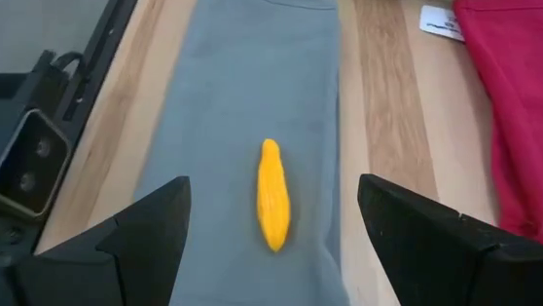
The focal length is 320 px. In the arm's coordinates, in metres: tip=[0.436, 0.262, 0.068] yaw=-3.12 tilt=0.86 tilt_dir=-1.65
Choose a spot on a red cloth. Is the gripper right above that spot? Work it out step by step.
Red cloth: at (507, 23)
Going straight down, the gripper lands at: (248, 229)
Gap right in the picture ≈ 0.228 m
Gap up in the picture ≈ 0.180 m
Picture right, in the arm's axes = (cos(yaw), sin(yaw)) = (cos(-3.12), sin(-3.12)) = (-1.000, -0.022)
Picture up, in the arm's axes = (-sin(yaw), cos(yaw)) = (0.022, -1.000)
Move = gap right · picture right + gap up · picture up = 0.228 · (-1.000, -0.022) + 0.180 · (0.022, -1.000) = (-0.224, -0.185) m
Goal = tip + move = (0.436, 0.262) + (-0.224, -0.185) = (0.212, 0.077) m
Length of the move = √((-0.224)² + (-0.185)²) = 0.291 m
Lined up (within 0.02 m)? 0.291 ≥ 0.02, so no
